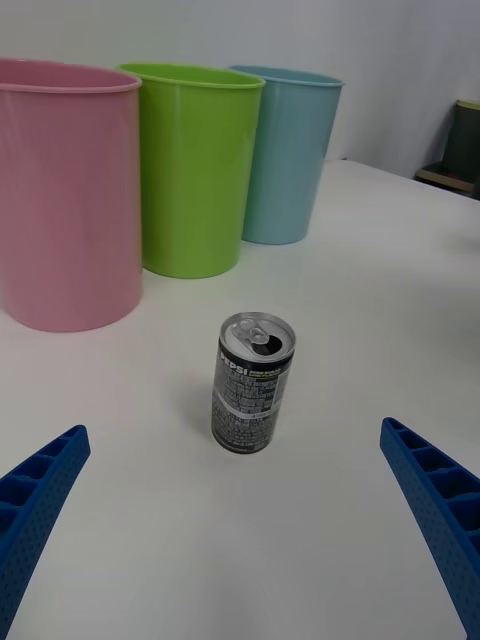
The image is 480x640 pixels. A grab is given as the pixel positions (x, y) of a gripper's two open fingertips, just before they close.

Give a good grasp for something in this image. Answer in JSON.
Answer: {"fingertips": [[202, 359], [304, 375]]}

